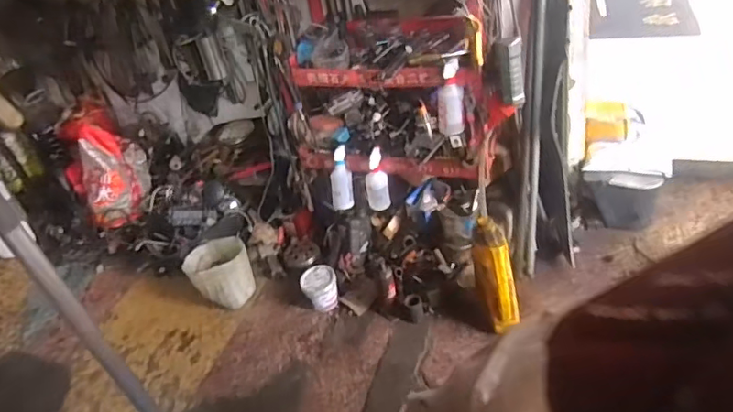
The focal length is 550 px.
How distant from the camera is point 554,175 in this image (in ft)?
5.578

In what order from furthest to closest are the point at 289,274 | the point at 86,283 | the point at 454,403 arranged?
the point at 86,283, the point at 289,274, the point at 454,403

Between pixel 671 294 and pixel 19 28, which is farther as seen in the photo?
pixel 19 28

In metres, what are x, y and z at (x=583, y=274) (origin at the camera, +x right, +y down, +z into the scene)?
(0.683, 0.208, 1.771)

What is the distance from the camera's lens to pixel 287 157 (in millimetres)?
1834

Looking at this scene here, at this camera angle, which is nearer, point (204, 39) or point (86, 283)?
point (204, 39)

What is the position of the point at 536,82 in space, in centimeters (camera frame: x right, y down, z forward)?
(51.1, -37.3, 162.8)

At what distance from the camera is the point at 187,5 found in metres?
1.972

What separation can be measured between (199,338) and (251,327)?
18.3cm

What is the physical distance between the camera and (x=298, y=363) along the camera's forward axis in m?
1.725

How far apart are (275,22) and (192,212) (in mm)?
784

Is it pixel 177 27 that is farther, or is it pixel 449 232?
pixel 177 27

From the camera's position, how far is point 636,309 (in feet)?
1.543

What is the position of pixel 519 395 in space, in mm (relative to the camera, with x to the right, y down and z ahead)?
(213, 259, 800)

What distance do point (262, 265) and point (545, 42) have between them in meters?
1.209

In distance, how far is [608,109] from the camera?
187.8 centimetres

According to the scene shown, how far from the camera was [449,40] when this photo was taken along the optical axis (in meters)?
1.775

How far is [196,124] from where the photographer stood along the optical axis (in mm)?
2456

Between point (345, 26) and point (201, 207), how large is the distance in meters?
0.827

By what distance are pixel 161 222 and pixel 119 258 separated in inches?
16.98

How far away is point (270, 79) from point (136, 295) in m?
1.011

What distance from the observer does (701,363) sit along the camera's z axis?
0.392 metres

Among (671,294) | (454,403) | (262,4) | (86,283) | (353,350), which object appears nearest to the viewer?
(671,294)
